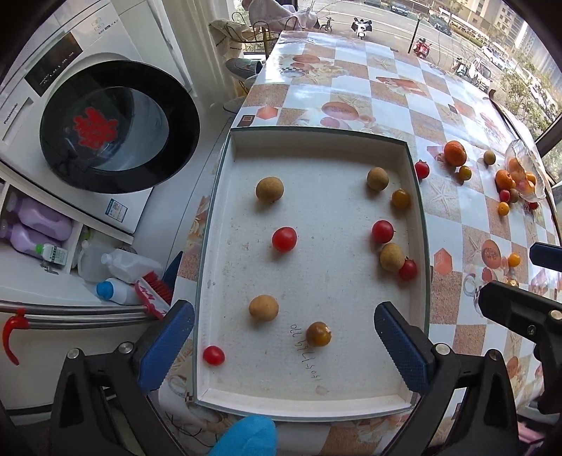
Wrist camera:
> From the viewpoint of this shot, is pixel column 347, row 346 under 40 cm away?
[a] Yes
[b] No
a
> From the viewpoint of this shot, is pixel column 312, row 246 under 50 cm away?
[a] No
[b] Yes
b
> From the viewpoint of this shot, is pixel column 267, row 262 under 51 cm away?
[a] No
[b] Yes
b
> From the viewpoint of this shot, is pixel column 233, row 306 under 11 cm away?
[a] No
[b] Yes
a
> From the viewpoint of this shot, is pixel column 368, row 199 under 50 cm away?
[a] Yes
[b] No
a
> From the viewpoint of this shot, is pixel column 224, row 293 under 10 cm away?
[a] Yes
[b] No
b
